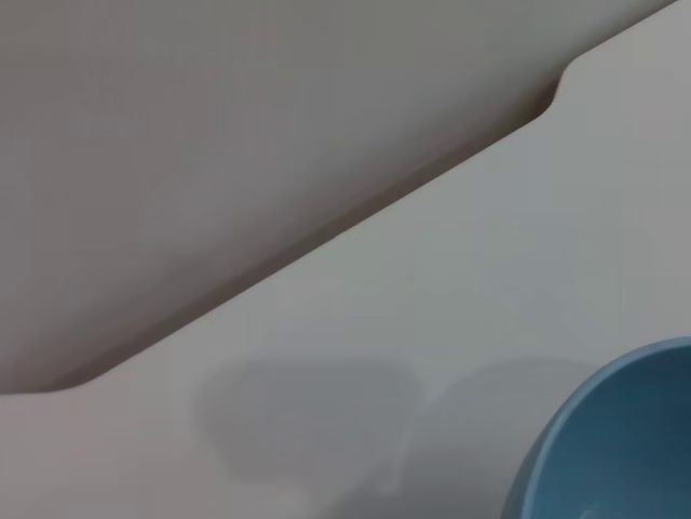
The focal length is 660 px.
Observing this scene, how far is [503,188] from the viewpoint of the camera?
0.374 meters

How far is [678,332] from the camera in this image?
0.318m

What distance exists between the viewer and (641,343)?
1.036 ft

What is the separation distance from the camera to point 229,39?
10.76 inches

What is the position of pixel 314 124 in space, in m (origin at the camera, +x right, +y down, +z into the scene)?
(-0.012, -0.071, 0.341)

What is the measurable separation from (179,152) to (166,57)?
0.050 m

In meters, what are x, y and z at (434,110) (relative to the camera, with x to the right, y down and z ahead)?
(0.058, -0.091, 0.396)

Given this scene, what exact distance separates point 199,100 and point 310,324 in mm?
121

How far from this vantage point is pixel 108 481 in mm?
291

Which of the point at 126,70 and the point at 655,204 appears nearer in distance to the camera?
the point at 126,70

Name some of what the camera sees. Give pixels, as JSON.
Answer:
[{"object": "blue bowl", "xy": [617, 444]}]

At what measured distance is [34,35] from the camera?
225mm

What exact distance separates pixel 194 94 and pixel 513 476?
8.36 inches

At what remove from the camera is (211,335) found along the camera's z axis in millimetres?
330

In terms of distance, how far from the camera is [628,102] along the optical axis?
40.7 cm

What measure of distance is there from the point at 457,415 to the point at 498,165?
0.513 feet

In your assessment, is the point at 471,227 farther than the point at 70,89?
Yes
